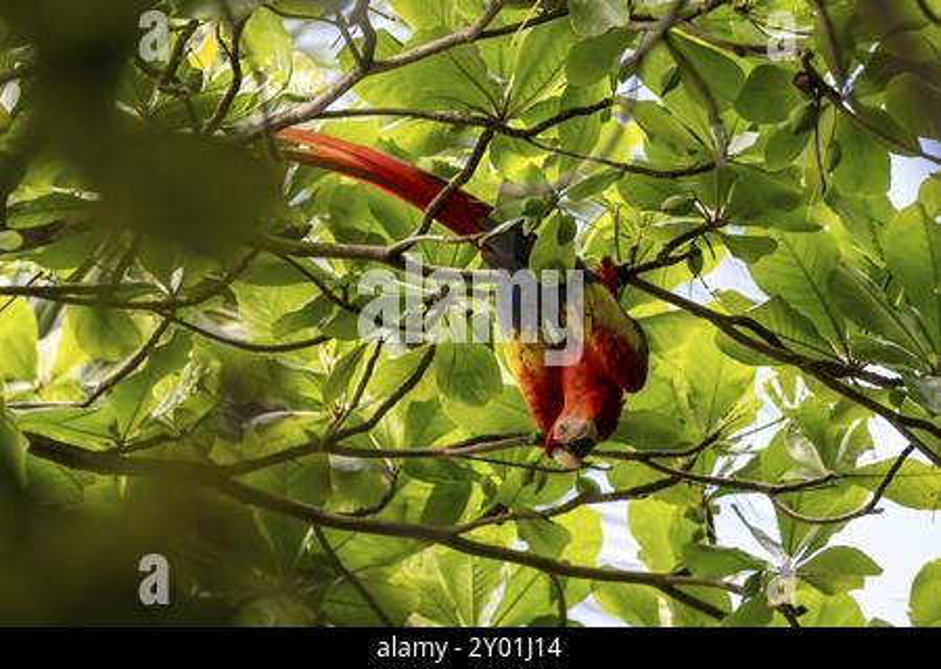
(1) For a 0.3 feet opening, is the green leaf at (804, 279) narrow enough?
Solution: No
